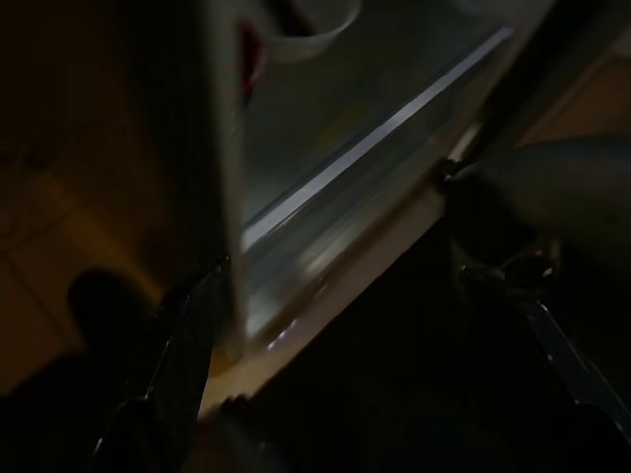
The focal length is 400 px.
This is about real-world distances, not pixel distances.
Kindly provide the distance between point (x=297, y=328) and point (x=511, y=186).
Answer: about 39.8 centimeters
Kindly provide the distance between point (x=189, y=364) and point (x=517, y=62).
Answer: about 59.6 centimeters
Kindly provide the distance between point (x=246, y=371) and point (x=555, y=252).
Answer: about 42.6 centimeters
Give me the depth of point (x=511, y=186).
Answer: about 31.4 centimeters
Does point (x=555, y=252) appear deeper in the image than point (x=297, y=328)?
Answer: no
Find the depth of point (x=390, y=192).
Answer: about 62.0 centimeters
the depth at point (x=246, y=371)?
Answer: about 57.5 centimeters
